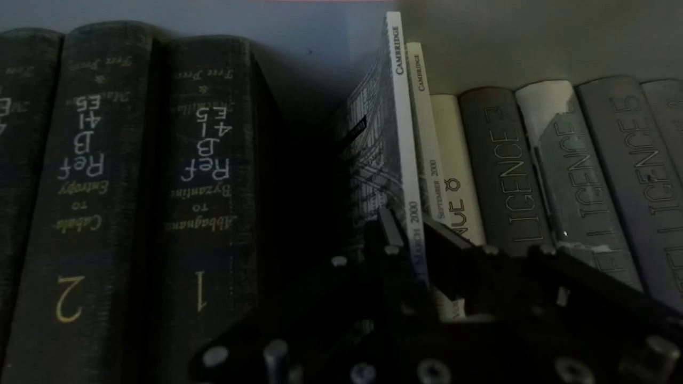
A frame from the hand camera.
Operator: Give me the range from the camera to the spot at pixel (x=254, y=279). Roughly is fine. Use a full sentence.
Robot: The depth of the spot at pixel (x=254, y=279) is 150 mm.
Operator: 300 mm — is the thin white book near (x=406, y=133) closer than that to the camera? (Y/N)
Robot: Y
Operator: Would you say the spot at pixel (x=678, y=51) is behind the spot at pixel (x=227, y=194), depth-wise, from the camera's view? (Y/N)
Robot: Y
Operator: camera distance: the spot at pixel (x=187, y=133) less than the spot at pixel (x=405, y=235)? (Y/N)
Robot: N
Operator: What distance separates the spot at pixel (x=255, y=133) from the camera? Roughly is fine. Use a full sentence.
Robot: From where the picture was taken, the spot at pixel (x=255, y=133) is about 176 mm away.
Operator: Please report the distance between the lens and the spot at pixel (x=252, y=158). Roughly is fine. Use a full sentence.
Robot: The estimated depth of the spot at pixel (x=252, y=158) from the camera is 169 mm.
